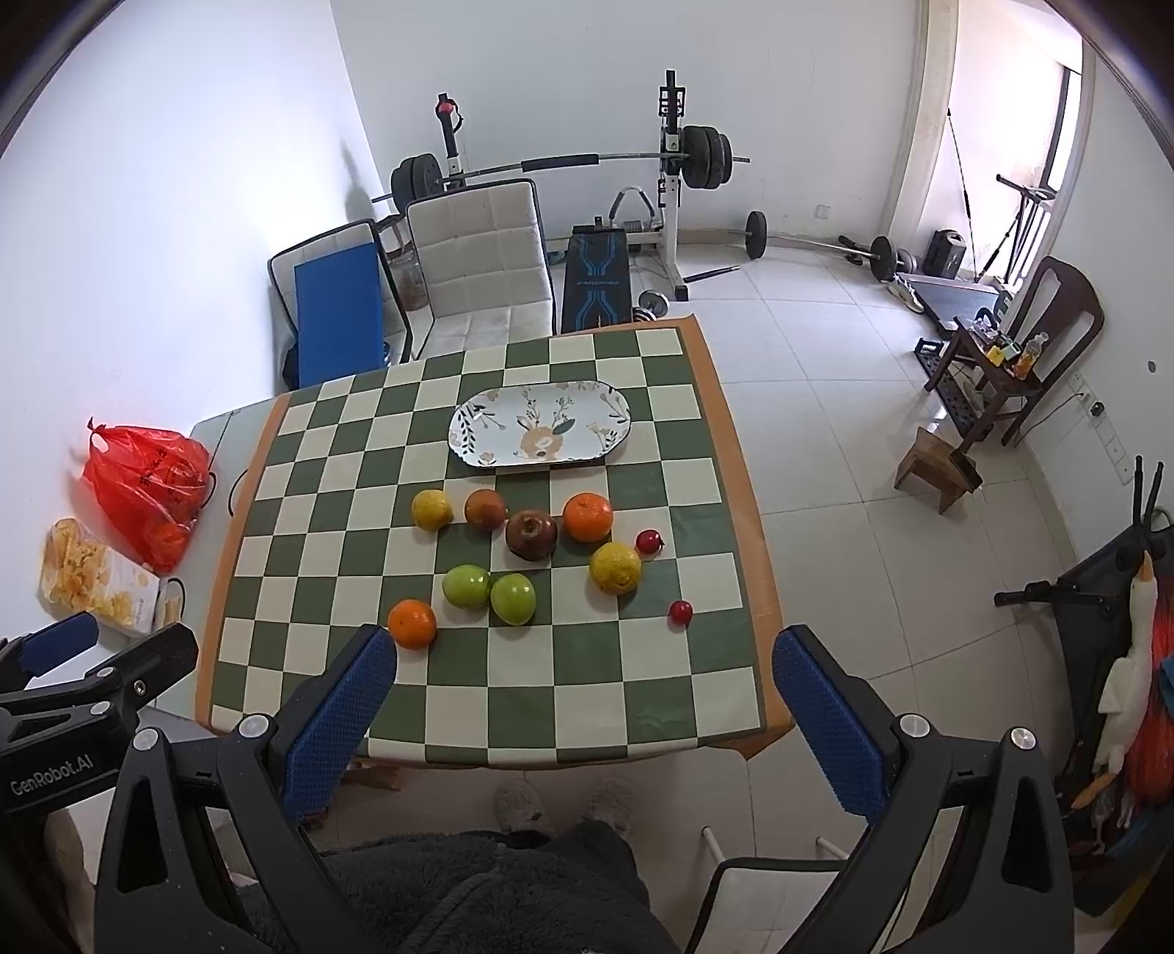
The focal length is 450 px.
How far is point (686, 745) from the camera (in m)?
0.428
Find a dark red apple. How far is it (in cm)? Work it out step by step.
Pixel: (530, 534)
Edges: (505, 536), (557, 536)
Size in pixels = 557 - 505 = 52 px
Actual size ≈ 6.2 cm
Distance from the camera = focal length · actual size / size in pixels = 450 · 6.2 / 52 = 53.7 cm
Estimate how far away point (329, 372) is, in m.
1.142
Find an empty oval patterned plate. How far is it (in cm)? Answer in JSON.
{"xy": [542, 434], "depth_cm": 65.5}
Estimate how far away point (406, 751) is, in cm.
44.1
